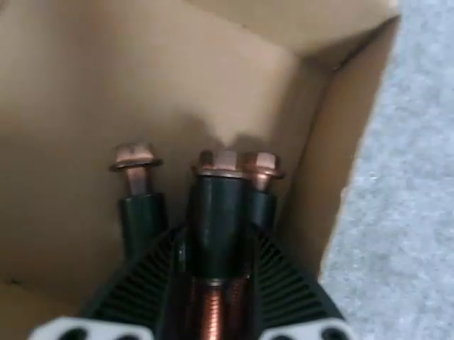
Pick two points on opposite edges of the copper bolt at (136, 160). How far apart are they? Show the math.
Actual size ≈ 1.7 cm
Edges: (127, 183), (144, 142)
Apparent size = √((144 - 127)² + (183 - 142)²) = 44 px
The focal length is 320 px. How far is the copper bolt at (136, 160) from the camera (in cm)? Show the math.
Depth = focal length × actual size / apparent size = 320 × 1.7 / 44 = 12.4 cm
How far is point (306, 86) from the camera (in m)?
0.157
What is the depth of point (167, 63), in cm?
14.8
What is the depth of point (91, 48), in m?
0.144
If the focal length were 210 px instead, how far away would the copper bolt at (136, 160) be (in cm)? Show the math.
Depth = focal length × actual size / apparent size = 210 × 1.7 / 44 = 8.1 cm
